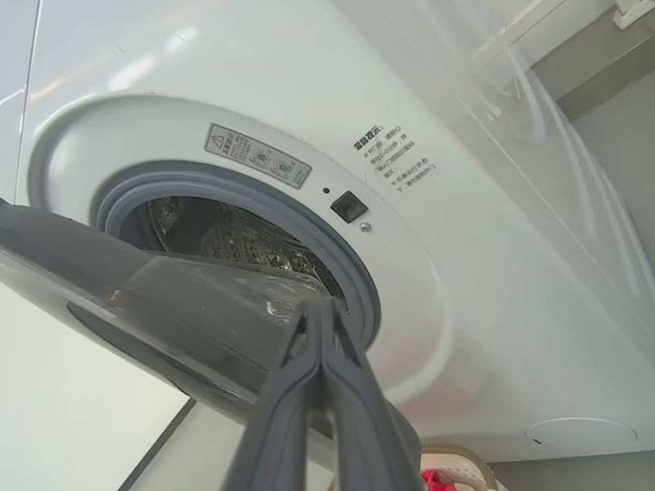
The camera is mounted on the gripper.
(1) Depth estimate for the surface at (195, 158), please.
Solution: Around 28.3 centimetres.
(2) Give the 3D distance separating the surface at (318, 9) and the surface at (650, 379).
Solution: Around 38.8 centimetres.
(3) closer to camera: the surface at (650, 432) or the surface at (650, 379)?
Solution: The surface at (650, 379).
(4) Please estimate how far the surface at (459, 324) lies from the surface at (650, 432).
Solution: Around 25.8 centimetres.
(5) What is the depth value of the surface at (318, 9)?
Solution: Around 17.8 centimetres.
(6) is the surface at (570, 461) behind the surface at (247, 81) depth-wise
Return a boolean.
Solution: True
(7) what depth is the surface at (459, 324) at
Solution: Around 32.9 centimetres.
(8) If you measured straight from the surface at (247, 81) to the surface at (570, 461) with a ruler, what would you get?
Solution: Around 56.7 centimetres.
